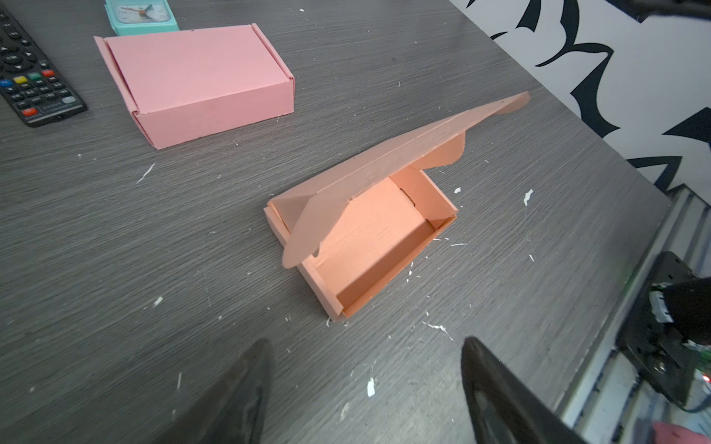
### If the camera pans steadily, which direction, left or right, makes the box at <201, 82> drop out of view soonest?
Right.

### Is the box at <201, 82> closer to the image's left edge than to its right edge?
Yes.

